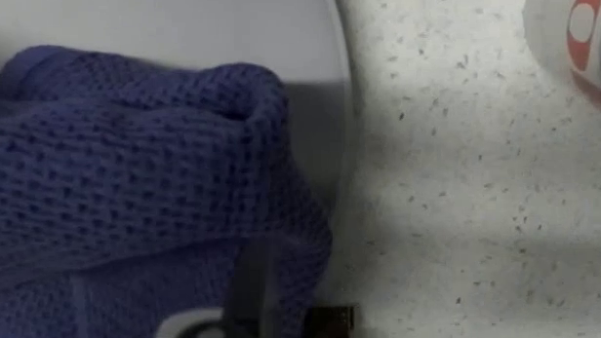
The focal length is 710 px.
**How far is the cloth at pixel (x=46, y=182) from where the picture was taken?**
18.6 cm

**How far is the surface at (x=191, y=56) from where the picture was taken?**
27.0 cm

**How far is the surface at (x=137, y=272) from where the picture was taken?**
26.5 cm

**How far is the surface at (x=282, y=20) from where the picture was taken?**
25.8 cm

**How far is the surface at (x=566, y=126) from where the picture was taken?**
27.3 cm

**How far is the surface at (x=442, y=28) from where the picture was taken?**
26.5 cm

